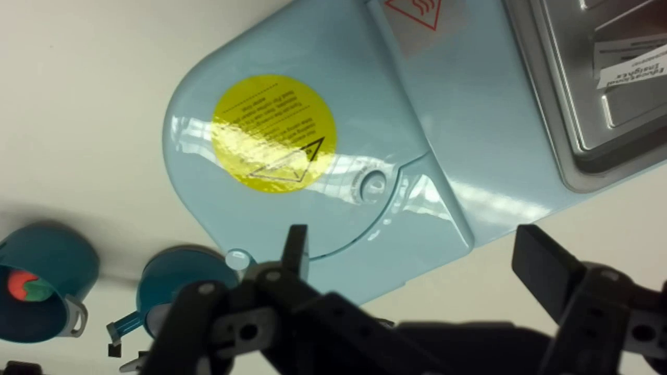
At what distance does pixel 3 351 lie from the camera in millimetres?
545

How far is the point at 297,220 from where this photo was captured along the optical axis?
0.22 m

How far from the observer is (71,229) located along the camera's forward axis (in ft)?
1.50

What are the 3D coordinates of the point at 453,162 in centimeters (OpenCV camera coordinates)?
(6.6, -1.5, 21.4)

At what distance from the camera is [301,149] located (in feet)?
0.66

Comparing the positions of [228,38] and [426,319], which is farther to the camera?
[426,319]

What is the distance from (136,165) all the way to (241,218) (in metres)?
0.26

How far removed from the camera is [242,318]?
0.368 ft

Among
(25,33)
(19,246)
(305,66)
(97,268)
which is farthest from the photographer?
(97,268)

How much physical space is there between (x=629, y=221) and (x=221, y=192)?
0.49m

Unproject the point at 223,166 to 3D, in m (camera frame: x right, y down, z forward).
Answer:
(-0.060, -0.012, 0.206)

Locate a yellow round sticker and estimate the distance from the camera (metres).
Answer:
(273, 133), 0.197 metres

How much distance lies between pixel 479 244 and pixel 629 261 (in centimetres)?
38.6

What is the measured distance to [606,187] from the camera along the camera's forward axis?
0.740 feet

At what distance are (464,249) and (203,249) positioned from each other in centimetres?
34.4

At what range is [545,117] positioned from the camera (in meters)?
0.20

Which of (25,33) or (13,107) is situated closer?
(25,33)

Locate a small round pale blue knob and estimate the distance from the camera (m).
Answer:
[238,259], 0.232 m

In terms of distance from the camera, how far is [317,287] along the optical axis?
0.24 metres
